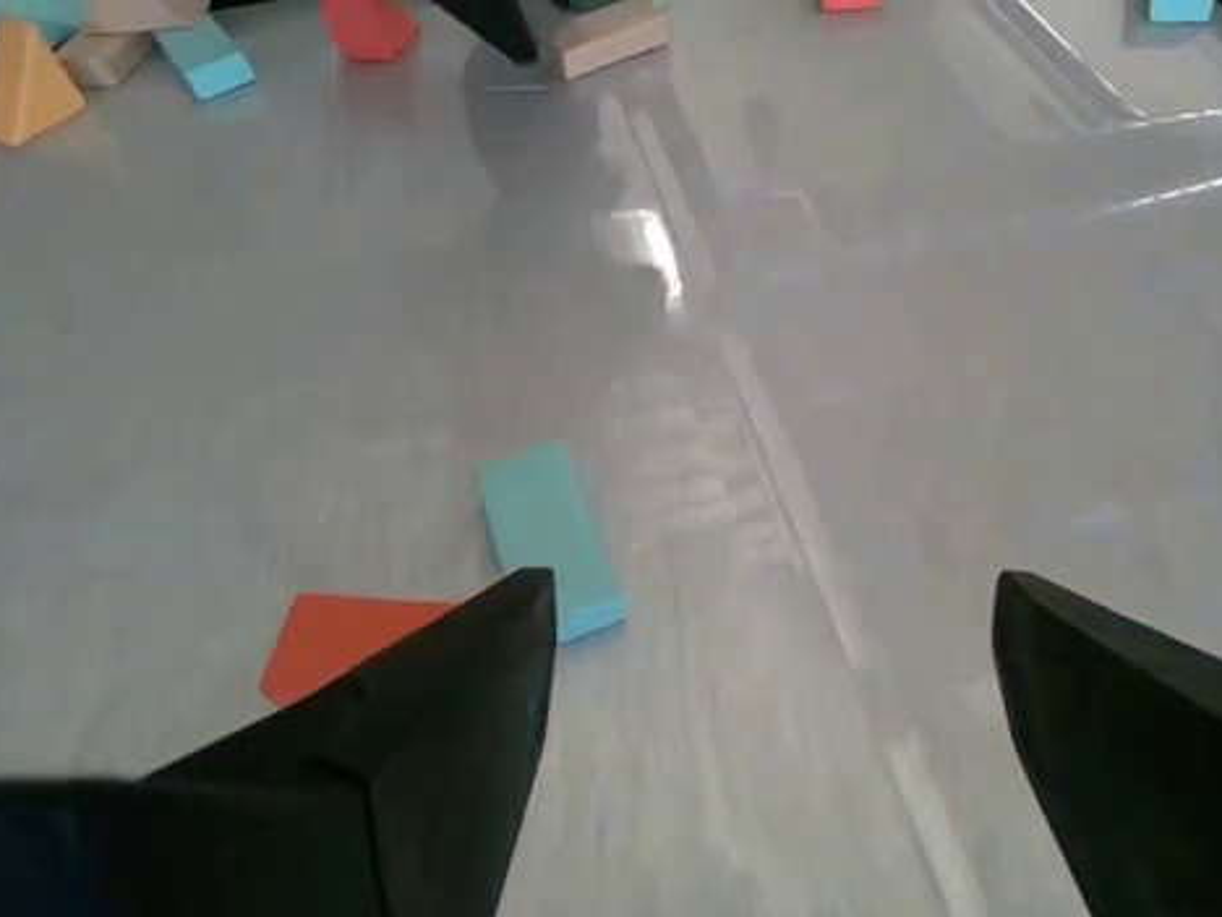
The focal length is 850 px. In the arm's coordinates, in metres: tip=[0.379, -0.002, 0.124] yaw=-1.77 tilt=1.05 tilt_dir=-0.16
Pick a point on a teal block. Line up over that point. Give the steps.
Teal block: pixel (554, 539)
Spot straight below the gripper: (772, 871)
Gap right in the image ≈ -0.058 m
Gap up in the image ≈ 0.087 m
Image right, in the arm's axes = (cos(yaw), sin(yaw)) = (cos(-1.77), sin(-1.77)) = (-0.198, -0.980)
Image up, in the arm's axes = (-sin(yaw), cos(yaw)) = (0.980, -0.198)
Move = gap right × image right + gap up × image up = -0.058 × (-0.198, -0.980) + 0.087 × (0.980, -0.198) = (0.097, 0.040) m
Target = tip + move = (0.379, -0.002) + (0.097, 0.040) = (0.476, 0.038) m
Length of the move = √(0.097² + 0.040²) = 0.105 m
Lined up already (within 0.02 m)? 0.105 ≥ 0.02, so no
